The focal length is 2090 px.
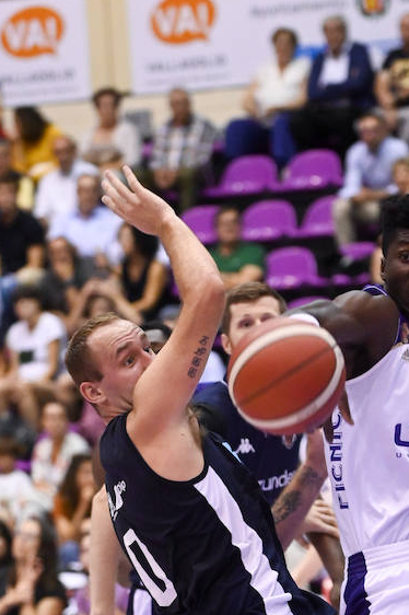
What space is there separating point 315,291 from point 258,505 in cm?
1120

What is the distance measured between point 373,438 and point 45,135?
15.0 metres

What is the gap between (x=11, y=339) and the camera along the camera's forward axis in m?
16.7

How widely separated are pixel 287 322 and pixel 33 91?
646 inches

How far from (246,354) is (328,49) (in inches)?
547

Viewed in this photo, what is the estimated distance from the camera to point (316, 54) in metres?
18.2

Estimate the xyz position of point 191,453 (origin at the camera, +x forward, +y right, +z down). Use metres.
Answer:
(4.98, -0.03, 0.35)

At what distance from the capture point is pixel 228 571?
5081 millimetres

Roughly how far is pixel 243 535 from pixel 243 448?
131cm

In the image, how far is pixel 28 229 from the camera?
1791 centimetres

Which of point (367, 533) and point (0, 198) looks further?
point (0, 198)

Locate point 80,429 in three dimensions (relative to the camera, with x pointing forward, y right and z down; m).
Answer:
(15.23, -0.90, 0.89)

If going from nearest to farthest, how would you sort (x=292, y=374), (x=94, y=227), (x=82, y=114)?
(x=292, y=374) → (x=94, y=227) → (x=82, y=114)

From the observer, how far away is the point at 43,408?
1535 cm

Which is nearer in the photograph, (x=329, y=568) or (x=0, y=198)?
(x=329, y=568)

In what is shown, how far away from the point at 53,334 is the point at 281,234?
220 centimetres

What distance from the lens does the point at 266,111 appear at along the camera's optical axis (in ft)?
61.3

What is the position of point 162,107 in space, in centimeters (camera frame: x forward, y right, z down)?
(1991, -39, -187)

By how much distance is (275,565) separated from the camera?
17.1 ft

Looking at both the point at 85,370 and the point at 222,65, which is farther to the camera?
the point at 222,65

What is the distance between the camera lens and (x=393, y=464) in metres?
4.86

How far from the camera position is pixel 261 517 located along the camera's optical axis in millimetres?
5212

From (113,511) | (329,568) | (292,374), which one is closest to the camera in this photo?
(292,374)
